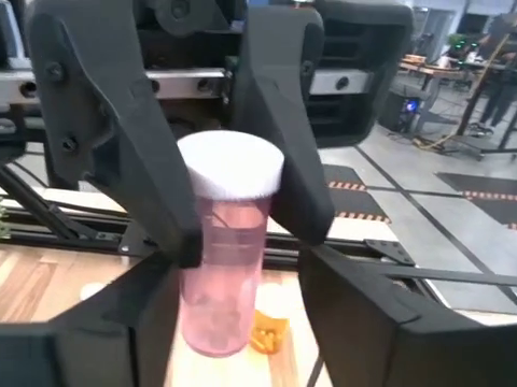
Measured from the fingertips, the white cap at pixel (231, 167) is 0.040 meters away.
